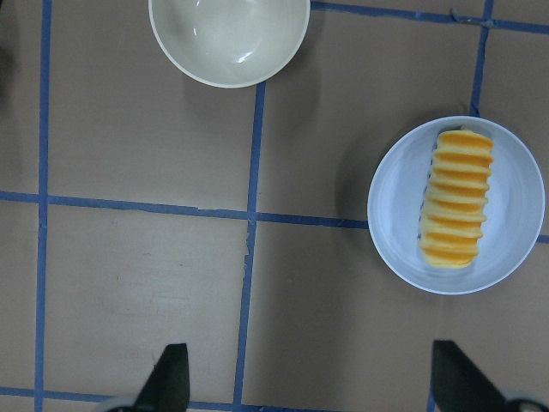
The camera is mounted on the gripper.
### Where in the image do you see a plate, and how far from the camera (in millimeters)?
(395, 215), 468 millimetres

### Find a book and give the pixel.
I don't see a book.

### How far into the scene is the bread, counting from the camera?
Measured from the camera, the bread is 425 millimetres away.

